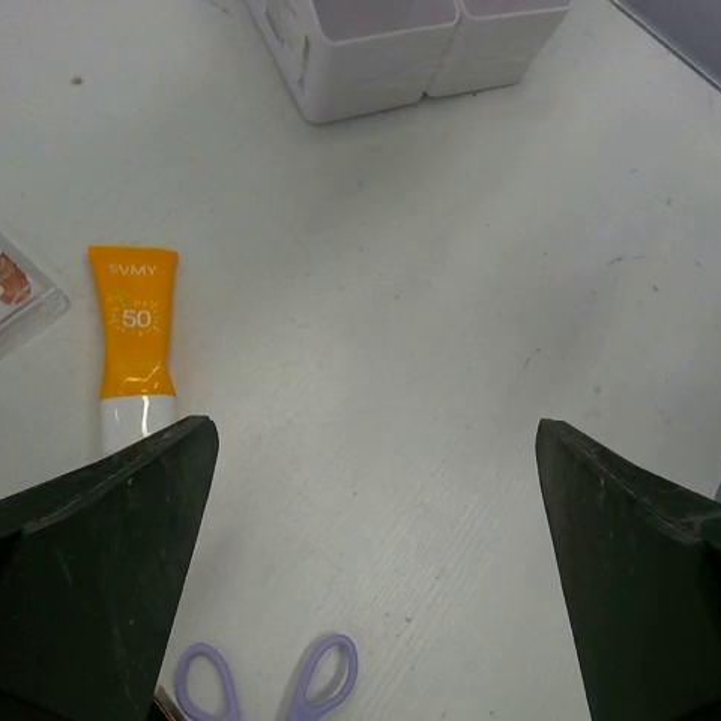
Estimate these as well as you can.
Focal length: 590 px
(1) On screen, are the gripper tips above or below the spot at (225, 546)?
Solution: above
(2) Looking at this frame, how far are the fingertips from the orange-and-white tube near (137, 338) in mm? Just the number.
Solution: 194
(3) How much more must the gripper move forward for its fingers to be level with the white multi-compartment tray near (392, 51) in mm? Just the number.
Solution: 287
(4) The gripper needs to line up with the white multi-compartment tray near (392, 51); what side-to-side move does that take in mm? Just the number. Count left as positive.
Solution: -2
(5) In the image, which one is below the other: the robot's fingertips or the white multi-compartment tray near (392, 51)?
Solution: the robot's fingertips
